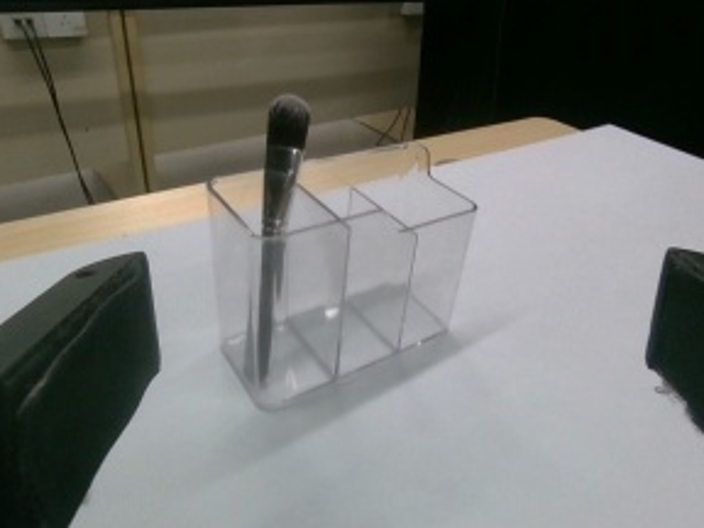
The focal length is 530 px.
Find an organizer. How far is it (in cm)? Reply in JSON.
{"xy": [358, 272], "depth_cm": 24.5}
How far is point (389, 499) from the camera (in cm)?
22.5
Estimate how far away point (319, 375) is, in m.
0.266
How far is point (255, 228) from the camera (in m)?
0.259
